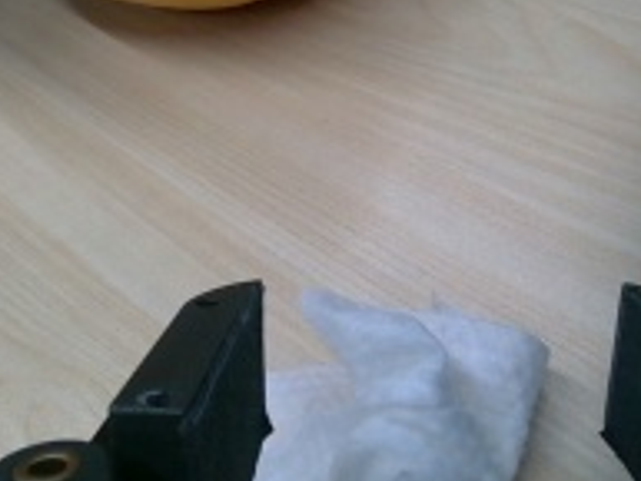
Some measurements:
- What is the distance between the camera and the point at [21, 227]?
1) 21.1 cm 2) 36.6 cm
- 1) 21.1 cm
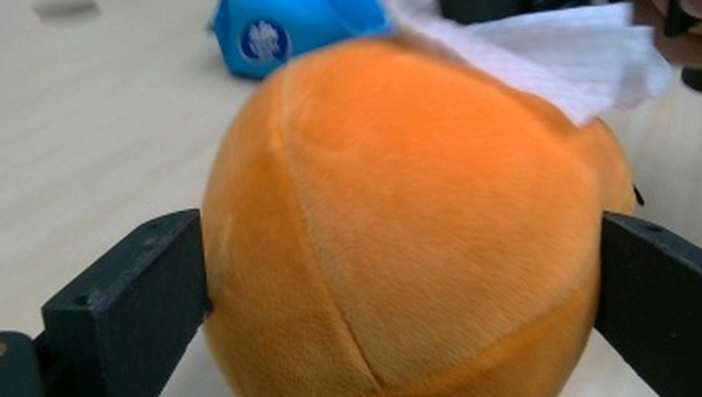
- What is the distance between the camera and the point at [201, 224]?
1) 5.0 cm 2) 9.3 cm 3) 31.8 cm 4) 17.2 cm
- 2) 9.3 cm
